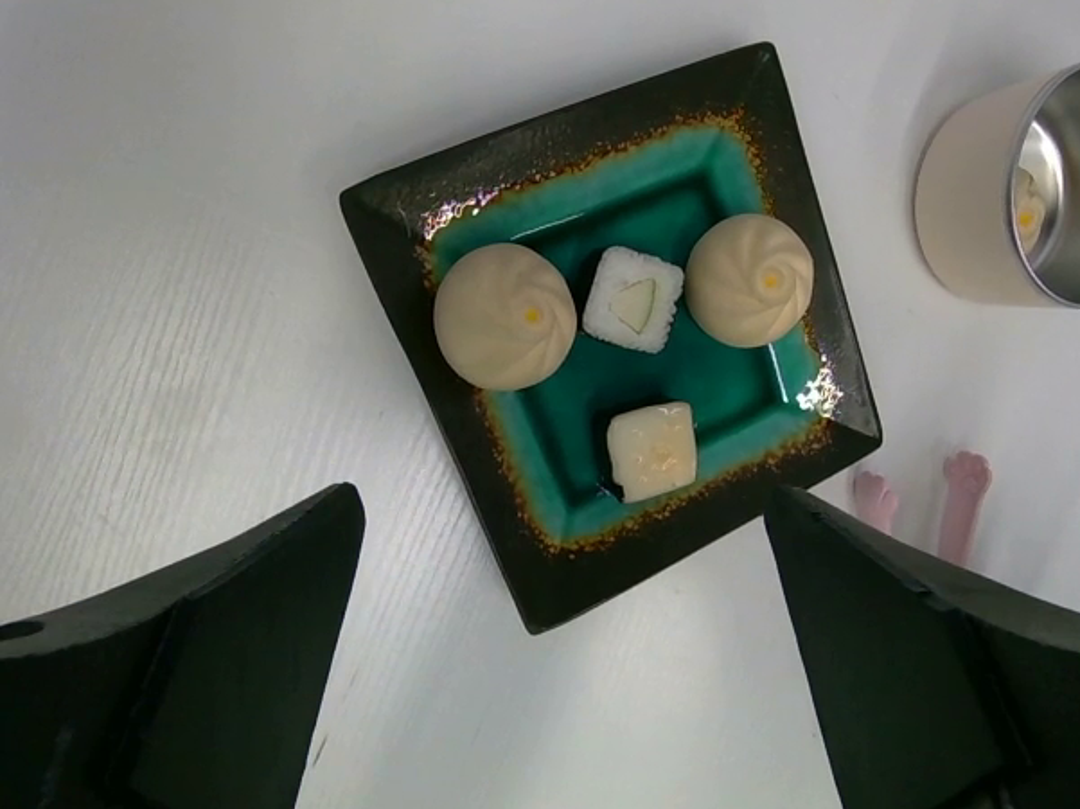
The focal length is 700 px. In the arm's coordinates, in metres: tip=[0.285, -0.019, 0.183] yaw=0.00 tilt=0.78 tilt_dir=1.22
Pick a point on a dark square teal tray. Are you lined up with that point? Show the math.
Dark square teal tray: pixel (692, 146)
Spot straight below the gripper: (454, 410)
Error right in the picture: about 0.109 m
Error up in the picture: about 0.115 m
Picture right, in the arm's axes = (cos(yaw), sin(yaw)) = (cos(0.00), sin(0.00)) = (1.000, 0.000)
Picture up, in the arm's axes = (-sin(yaw), cos(yaw)) = (0.000, 1.000)
Move = error right * picture right + error up * picture up = 0.109 * (1.000, 0.000) + 0.115 * (0.000, 1.000) = (0.109, 0.115) m
New position = tip + move = (0.285, -0.019) + (0.109, 0.115) = (0.394, 0.096) m
Length of the move = sqrt(0.109^2 + 0.115^2) = 0.158 m
Lined up (within 0.02 m)? 0.158 >= 0.02, so no
